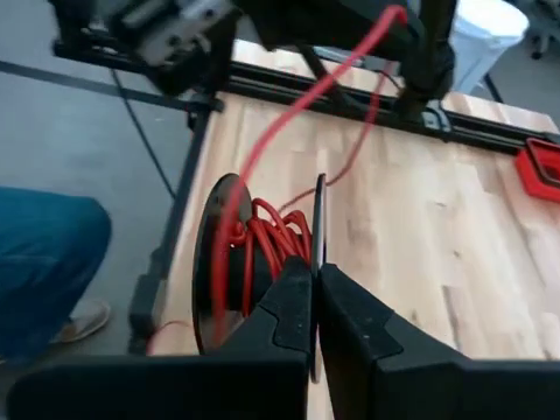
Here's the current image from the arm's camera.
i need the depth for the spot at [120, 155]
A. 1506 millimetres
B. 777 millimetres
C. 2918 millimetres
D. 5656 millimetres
A
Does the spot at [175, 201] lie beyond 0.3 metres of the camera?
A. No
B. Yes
B
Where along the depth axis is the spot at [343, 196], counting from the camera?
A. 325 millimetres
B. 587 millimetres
B
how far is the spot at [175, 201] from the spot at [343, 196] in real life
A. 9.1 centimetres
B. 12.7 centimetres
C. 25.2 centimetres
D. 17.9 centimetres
C
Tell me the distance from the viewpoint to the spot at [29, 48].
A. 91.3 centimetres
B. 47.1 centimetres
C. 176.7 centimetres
C
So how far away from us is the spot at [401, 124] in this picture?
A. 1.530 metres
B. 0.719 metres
B
